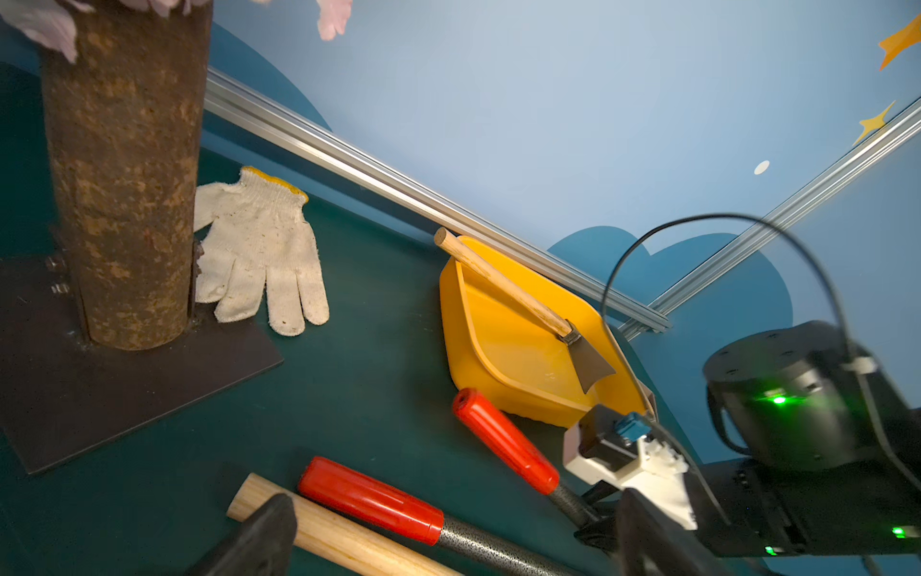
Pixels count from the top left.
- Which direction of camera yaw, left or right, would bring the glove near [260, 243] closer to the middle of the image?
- Left.
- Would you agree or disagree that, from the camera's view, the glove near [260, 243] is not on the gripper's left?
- Disagree.
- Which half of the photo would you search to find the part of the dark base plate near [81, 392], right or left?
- Left.
